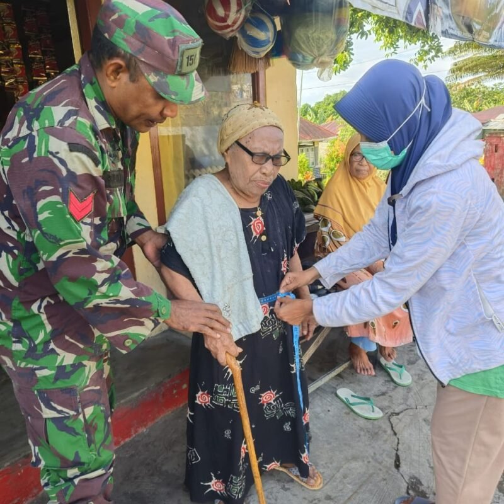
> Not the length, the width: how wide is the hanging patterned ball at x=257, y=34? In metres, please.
0.197 m
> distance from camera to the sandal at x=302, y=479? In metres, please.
2.045 m
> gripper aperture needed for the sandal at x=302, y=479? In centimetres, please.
7.8 cm
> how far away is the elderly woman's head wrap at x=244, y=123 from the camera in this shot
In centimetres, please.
169.3 cm
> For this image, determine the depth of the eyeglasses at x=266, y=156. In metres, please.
1.706 m
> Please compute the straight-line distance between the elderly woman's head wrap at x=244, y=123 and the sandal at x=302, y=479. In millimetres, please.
1225 mm
